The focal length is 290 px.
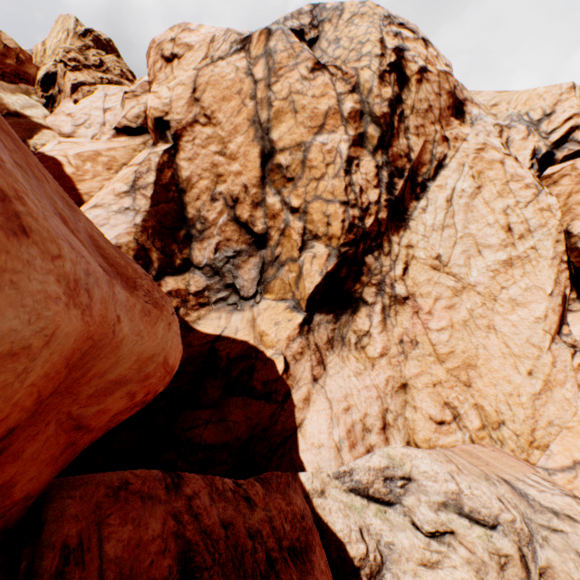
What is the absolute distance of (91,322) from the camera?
3.32 m

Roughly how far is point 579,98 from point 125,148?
30.9m

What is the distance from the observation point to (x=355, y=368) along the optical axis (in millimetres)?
14156

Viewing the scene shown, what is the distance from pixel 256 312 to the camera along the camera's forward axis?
610 inches

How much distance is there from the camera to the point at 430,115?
16469mm

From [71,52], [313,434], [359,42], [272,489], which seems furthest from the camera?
[71,52]

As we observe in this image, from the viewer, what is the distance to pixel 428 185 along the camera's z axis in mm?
16719

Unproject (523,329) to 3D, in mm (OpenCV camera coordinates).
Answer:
(11806, 1994, 14672)

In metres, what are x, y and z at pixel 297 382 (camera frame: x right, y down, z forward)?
(0.34, 4.06, 12.69)

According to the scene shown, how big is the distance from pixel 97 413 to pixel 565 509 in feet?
42.7

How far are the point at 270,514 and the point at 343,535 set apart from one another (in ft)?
10.9

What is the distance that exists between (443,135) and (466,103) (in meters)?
4.69

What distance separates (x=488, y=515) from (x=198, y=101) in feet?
71.1

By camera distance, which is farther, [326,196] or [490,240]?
[490,240]

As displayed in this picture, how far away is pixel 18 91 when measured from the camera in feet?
113

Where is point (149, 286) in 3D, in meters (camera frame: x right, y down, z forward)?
(-3.04, -0.07, 6.30)

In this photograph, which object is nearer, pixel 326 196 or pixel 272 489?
pixel 272 489

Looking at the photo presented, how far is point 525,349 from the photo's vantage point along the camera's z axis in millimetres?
14227

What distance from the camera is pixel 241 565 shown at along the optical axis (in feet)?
19.4

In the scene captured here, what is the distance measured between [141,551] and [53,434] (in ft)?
9.03

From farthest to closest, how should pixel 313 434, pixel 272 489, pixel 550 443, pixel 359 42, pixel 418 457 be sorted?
pixel 359 42
pixel 550 443
pixel 313 434
pixel 418 457
pixel 272 489

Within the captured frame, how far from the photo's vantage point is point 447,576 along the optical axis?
323 inches

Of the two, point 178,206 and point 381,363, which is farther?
point 178,206
